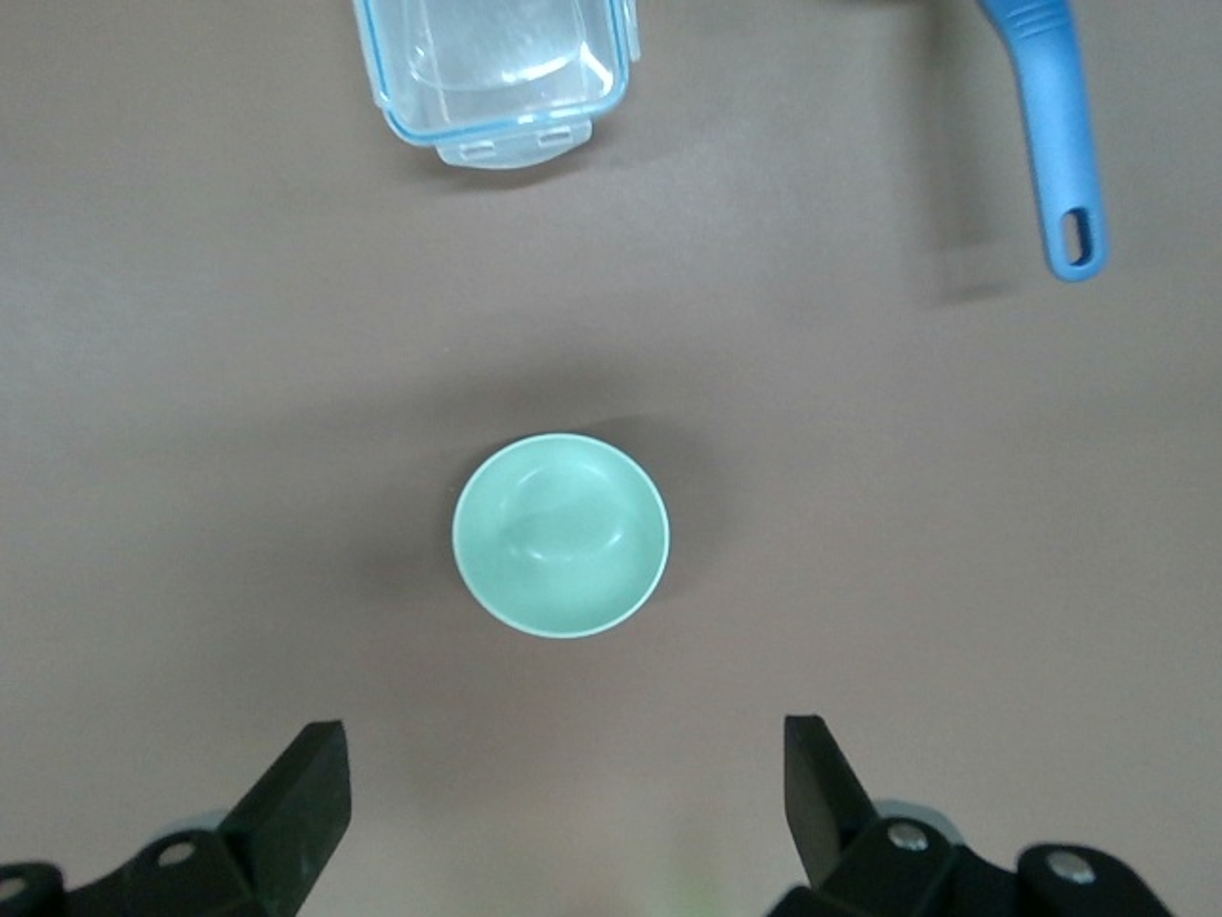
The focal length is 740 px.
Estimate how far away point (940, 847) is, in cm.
10.1
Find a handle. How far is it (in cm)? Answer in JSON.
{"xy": [1051, 134], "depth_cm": 35.6}
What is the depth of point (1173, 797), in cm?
56.3
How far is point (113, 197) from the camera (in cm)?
45.7
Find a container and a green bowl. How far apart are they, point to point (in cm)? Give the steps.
Container: at (497, 77), depth ≈ 39.3 cm
Green bowl: at (560, 535), depth ≈ 49.9 cm
Gap across the image ≈ 25.7 cm
Depth gap = 49.9 − 39.3 = 10.6 cm
Straight-line distance = √(gap across the image² + depth gap²) = √(25.7² + 10.6²) = 27.8 cm
